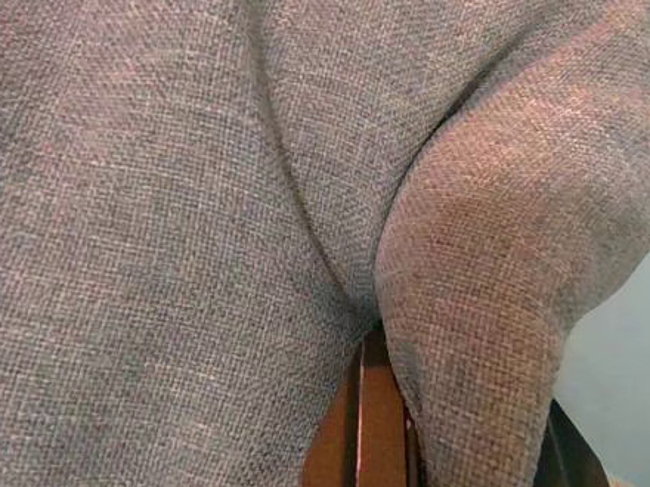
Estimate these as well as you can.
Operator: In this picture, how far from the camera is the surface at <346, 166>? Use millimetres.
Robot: Approx. 92 mm
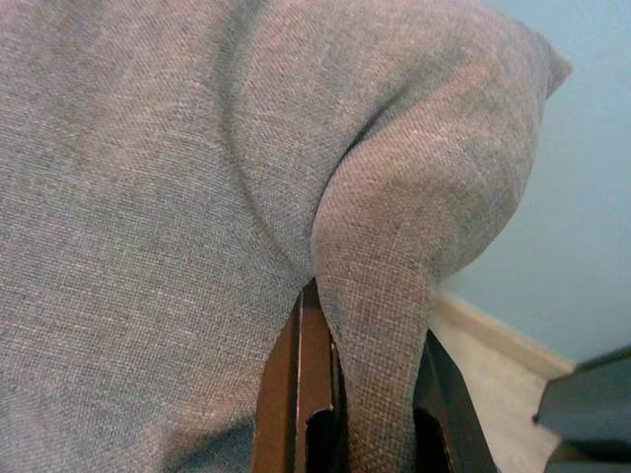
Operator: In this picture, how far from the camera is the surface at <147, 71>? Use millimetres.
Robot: Approx. 101 mm
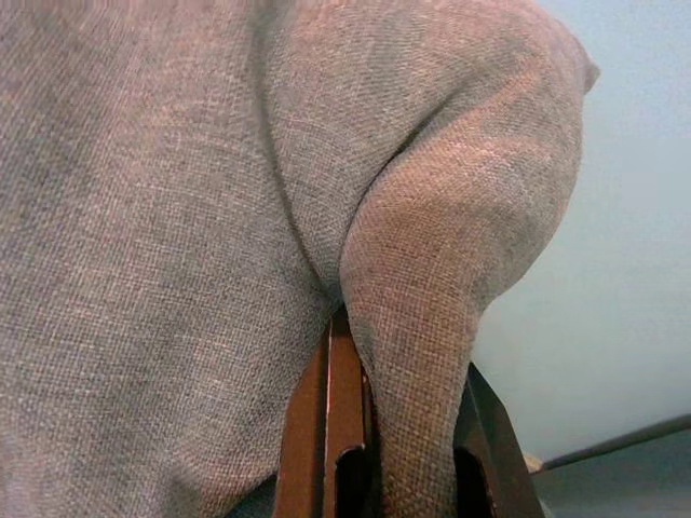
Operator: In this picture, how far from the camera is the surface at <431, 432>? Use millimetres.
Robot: Approx. 62 mm
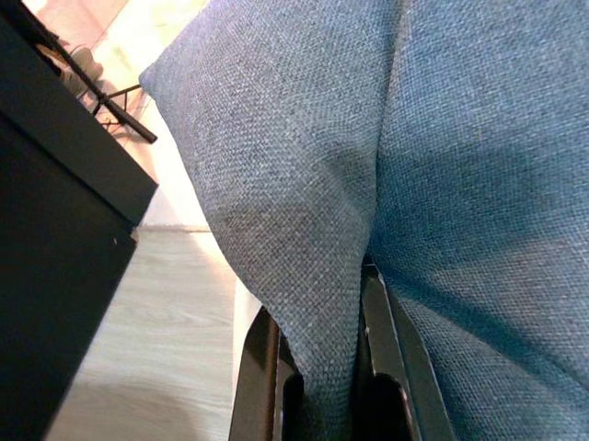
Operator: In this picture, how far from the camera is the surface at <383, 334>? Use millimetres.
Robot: Approx. 68 mm
